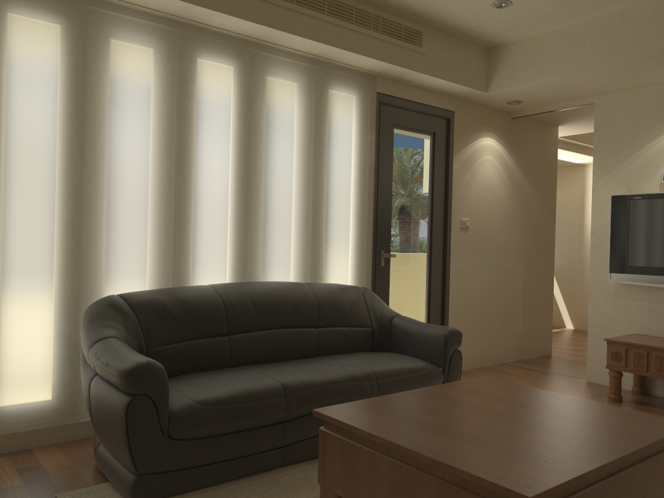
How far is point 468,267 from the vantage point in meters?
5.59

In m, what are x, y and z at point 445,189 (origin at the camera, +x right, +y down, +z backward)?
(1.07, -0.56, -5.39)

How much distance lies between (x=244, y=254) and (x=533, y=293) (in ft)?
12.0

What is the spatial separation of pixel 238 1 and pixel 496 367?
4.14m

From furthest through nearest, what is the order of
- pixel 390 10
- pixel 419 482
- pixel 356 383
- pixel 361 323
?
pixel 390 10
pixel 361 323
pixel 356 383
pixel 419 482

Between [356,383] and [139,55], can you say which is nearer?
[356,383]

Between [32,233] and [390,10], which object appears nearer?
[32,233]

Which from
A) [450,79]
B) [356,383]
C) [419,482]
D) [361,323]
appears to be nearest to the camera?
[419,482]

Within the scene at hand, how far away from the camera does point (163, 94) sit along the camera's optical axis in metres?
3.63

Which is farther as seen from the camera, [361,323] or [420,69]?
[420,69]

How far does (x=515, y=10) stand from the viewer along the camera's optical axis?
4356 mm

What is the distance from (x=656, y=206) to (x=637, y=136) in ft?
2.18

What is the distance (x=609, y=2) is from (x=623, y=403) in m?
3.04

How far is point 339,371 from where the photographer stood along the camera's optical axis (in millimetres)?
3320

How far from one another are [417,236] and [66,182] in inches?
118

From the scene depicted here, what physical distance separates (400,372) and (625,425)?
4.67 ft

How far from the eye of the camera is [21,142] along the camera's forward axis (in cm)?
314

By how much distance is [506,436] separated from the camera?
217 centimetres

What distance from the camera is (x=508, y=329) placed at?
6024mm

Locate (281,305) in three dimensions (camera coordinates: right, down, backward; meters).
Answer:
(-0.33, 0.37, -3.73)

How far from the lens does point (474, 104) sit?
559 cm

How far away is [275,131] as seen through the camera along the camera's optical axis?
4.16 metres

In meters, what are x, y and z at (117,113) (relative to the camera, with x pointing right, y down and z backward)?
(-1.29, -0.81, -3.46)
